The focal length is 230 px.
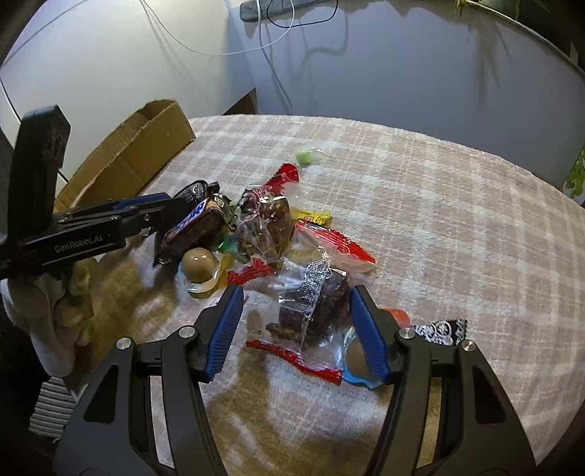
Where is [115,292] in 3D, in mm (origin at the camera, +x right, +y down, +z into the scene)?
(-173, 59, 161)

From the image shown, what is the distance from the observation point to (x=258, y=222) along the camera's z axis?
12.8 centimetres

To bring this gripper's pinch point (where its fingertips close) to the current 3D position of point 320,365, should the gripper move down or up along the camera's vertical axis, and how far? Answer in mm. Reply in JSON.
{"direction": "down", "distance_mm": 37}

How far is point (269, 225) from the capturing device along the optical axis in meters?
0.128

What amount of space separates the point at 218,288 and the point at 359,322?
0.097 metres

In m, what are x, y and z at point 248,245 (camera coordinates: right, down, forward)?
(-0.027, 0.008, 0.131)

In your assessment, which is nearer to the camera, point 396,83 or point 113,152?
point 113,152

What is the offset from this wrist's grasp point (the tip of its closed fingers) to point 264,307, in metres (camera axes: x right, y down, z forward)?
(-0.020, 0.011, 0.006)

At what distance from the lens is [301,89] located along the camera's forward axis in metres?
0.611

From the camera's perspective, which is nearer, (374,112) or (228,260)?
(228,260)

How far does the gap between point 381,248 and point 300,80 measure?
2.133 ft

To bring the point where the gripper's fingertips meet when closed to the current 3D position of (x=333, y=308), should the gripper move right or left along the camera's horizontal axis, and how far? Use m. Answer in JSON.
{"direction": "right", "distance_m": 0.018}

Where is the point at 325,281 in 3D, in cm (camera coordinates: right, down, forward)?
(1.5, 2.4, 10.5)

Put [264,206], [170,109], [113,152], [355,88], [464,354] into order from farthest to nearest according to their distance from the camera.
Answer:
[355,88]
[113,152]
[170,109]
[264,206]
[464,354]

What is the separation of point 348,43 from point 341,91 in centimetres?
16.0

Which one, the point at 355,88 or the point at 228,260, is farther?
the point at 355,88

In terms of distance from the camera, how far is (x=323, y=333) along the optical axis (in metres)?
0.110

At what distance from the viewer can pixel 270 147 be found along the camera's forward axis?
220mm

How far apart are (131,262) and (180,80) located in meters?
0.486

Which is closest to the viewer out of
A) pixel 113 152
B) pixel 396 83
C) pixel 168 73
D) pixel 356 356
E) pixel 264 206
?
pixel 356 356

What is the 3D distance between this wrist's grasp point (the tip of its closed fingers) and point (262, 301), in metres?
0.024

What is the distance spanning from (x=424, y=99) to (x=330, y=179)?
525mm

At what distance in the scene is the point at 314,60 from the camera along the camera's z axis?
505 millimetres

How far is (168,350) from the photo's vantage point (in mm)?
60

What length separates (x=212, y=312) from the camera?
87mm

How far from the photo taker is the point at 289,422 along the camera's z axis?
0.092m

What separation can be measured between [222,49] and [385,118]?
1.727ft
